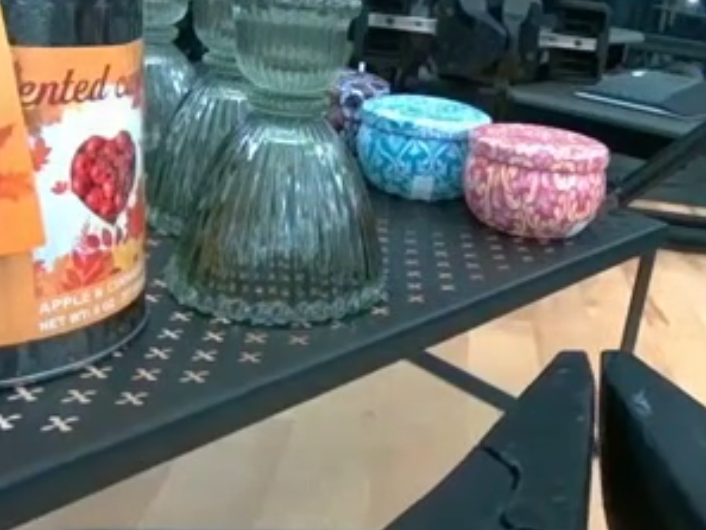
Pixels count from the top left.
distance from camera to the spot at (101, 60): 7.2 inches
distance from camera to the spot at (623, 238): 13.0 inches
the spot at (198, 324) camera range: 9.0 inches
direct distance the spot at (82, 200)–the spot at (623, 238): 9.0 inches
the spot at (231, 467) distance to camera: 15.2 inches
the spot at (581, 112) range from camera: 42.8 inches
the spot at (82, 200) camera range: 7.5 inches
lens-to-spot at (493, 162) distance: 12.2 inches
